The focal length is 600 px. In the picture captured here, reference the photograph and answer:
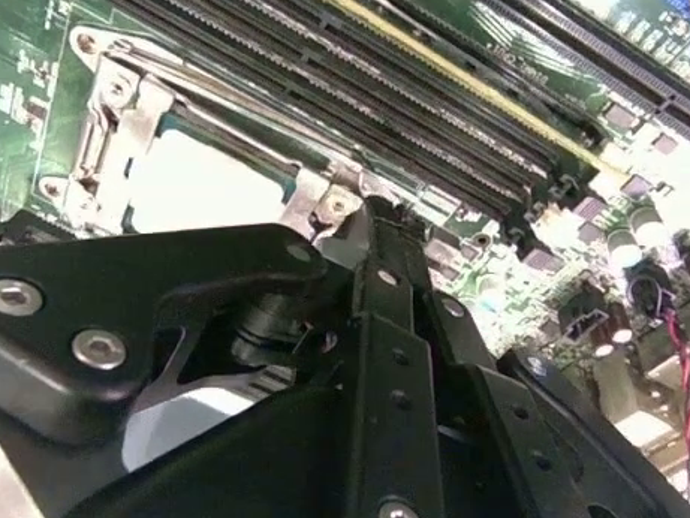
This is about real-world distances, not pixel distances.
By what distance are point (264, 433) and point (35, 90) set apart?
14.6cm

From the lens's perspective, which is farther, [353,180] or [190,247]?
[353,180]

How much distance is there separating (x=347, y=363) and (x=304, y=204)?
0.307 ft

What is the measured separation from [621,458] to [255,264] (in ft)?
0.229

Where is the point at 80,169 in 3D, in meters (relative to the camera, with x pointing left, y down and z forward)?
(0.081, -0.027, 0.181)

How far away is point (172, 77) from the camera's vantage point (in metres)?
0.161

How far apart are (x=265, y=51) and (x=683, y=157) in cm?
11.4

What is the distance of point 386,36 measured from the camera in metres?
0.148

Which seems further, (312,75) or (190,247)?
(312,75)

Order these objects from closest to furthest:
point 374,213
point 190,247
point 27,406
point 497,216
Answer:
1. point 27,406
2. point 190,247
3. point 374,213
4. point 497,216

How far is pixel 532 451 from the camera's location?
0.274ft

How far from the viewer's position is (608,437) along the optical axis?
10.4cm

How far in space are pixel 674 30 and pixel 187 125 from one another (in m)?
0.125

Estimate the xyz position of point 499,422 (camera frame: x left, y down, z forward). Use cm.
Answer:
(-2.3, 2.4, 8.7)

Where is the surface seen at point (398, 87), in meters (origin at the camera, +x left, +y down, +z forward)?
(-0.014, -0.045, 0.155)

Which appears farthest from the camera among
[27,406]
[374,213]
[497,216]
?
[497,216]

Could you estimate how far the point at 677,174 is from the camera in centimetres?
16.1

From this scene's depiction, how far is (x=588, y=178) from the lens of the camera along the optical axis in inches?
6.00

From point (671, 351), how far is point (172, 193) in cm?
16.1

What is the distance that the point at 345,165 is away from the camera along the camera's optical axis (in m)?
0.171

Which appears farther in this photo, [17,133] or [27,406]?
[17,133]

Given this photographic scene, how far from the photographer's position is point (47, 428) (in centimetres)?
6.7

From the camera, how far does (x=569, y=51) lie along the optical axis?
0.137 meters
